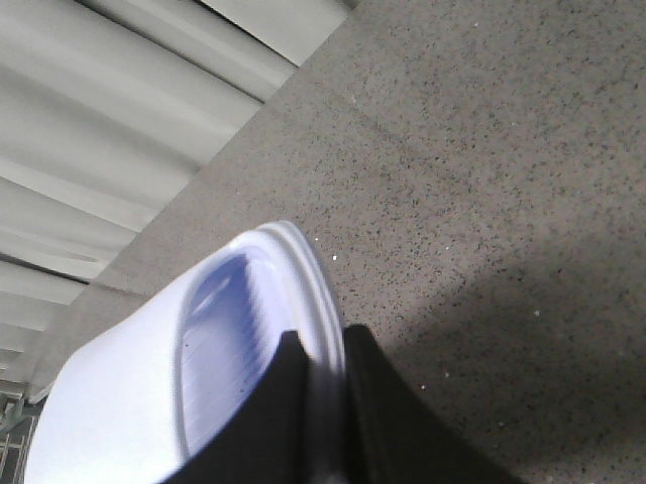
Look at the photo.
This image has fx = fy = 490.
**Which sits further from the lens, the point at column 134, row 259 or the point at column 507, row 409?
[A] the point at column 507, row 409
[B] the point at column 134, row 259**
B

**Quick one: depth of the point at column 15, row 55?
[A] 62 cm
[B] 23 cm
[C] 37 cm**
A

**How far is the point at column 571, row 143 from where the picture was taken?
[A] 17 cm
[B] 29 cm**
B

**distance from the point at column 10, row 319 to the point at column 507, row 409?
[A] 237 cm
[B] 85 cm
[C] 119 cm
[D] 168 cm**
C

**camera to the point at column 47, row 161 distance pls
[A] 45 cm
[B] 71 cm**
B

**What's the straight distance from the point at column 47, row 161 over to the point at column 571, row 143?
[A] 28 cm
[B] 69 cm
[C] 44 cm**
B

